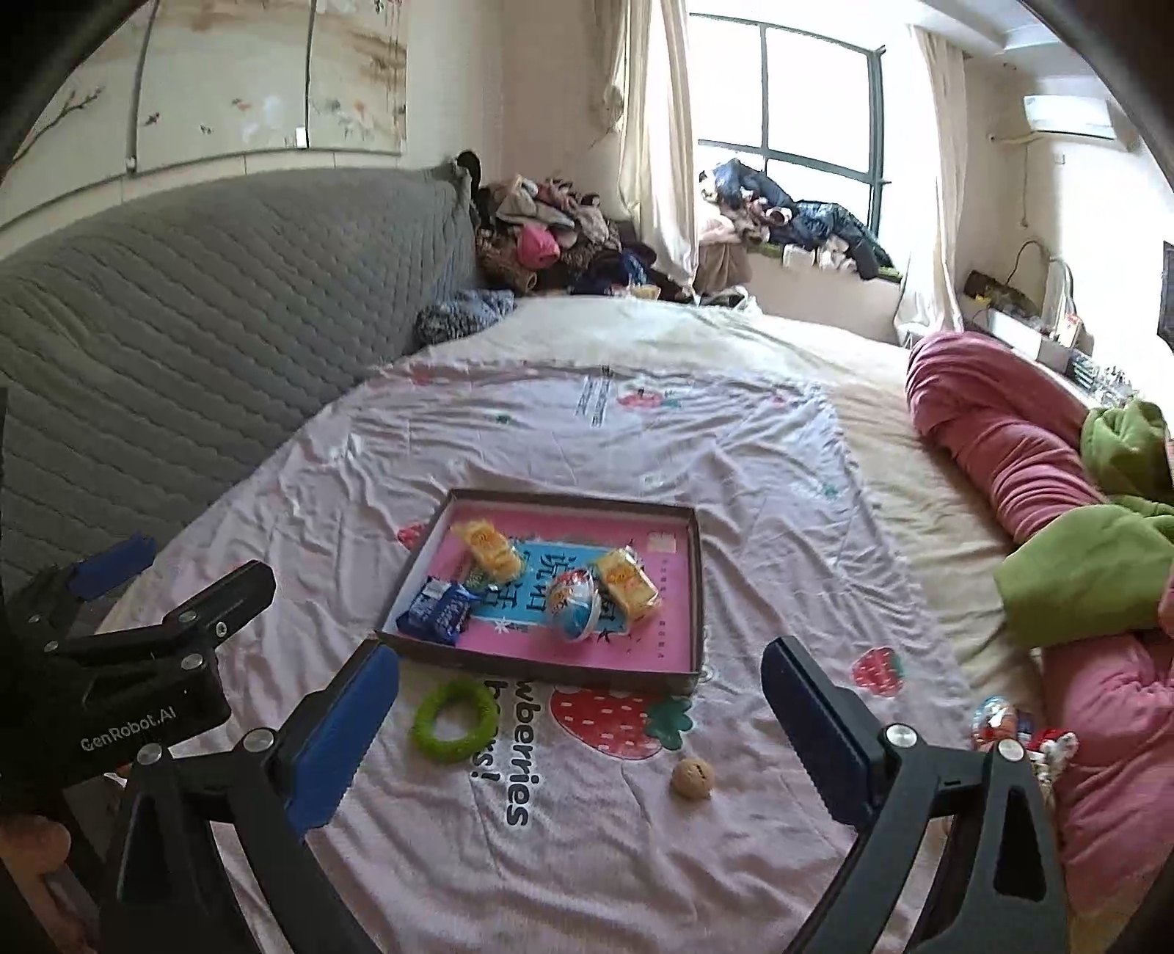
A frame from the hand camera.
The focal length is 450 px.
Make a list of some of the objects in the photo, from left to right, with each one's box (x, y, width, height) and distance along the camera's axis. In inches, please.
- pink shallow box: [380, 489, 323, 205]; 16.3 in
- blue snack packet: [396, 577, 85, 70]; 16.0 in
- green ring: [410, 679, 89, 84]; 12.3 in
- yellow wrapped snack: [452, 520, 72, 64]; 18.3 in
- clothes pile: [457, 152, 236, 150]; 60.9 in
- round candy egg: [545, 568, 57, 73]; 15.1 in
- yellow wrapped snack: [595, 548, 65, 76]; 17.3 in
- clothes pile: [696, 159, 204, 135]; 83.6 in

